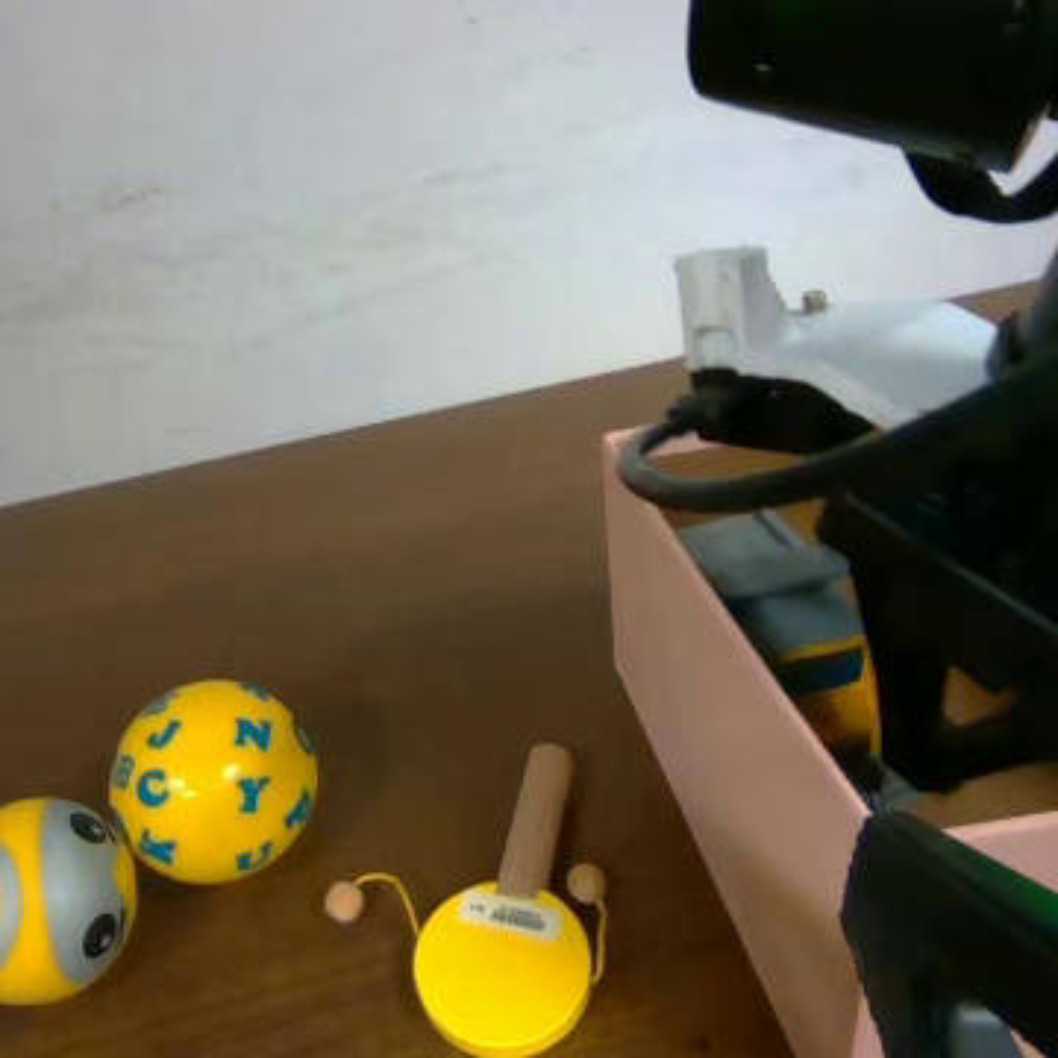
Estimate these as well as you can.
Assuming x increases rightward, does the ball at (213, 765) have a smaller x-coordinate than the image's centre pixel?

yes

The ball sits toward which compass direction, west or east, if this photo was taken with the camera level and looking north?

west

